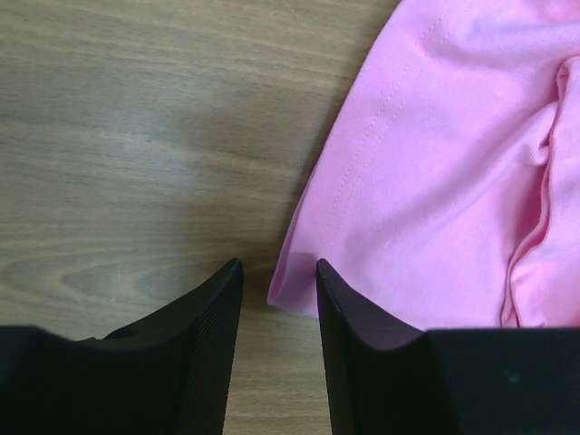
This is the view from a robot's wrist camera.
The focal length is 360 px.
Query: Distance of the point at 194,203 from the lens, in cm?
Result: It's roughly 14.4 centimeters from the lens.
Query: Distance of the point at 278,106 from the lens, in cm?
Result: It's roughly 14.2 centimeters from the lens.
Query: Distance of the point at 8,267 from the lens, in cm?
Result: It's roughly 13.7 centimeters from the lens.
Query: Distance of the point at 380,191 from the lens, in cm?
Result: It's roughly 15.6 centimeters from the lens.
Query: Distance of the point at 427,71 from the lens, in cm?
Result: It's roughly 14.9 centimeters from the lens.
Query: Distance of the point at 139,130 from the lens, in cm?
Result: It's roughly 13.6 centimeters from the lens.
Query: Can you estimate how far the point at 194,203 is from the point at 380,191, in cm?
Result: 8.0 centimeters
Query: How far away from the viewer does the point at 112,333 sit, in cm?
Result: The point at 112,333 sits about 7.6 centimeters away.
